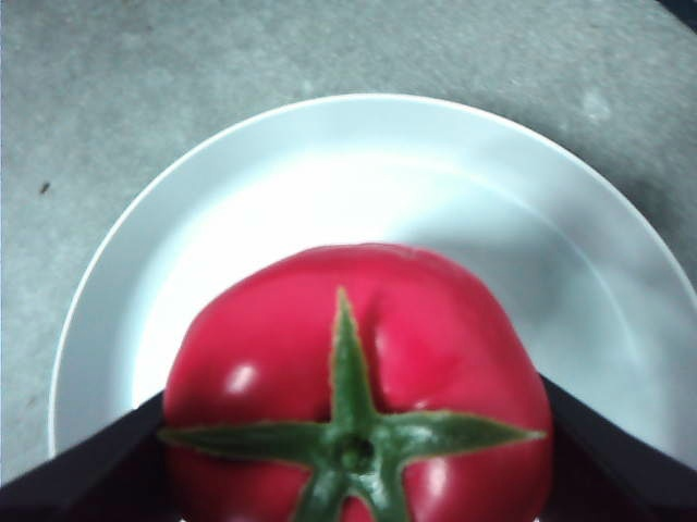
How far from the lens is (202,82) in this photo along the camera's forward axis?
17.1cm

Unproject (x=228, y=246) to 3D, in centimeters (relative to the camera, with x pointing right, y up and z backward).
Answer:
(-4.2, 0.4, -15.9)

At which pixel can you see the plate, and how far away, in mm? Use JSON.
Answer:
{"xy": [130, 239], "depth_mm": 155}

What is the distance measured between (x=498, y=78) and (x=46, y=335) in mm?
177

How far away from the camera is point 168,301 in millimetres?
162

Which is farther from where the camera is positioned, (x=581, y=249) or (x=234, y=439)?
(x=581, y=249)

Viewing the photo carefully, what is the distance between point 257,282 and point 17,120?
15.2 cm

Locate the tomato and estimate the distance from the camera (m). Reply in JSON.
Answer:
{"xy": [361, 370], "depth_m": 0.083}

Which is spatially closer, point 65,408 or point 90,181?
point 65,408

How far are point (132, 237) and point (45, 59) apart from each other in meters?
0.09

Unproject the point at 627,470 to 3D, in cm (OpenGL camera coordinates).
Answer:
(4.1, -3.2, -7.5)

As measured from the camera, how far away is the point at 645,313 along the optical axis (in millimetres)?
129

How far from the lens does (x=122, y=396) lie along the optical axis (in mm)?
161

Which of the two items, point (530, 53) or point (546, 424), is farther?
point (530, 53)

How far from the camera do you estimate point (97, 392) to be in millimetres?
158

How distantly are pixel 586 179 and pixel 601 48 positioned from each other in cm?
4.7

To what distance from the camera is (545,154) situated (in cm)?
13.0

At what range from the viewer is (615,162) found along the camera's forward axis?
5.57 inches

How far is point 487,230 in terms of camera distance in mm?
143
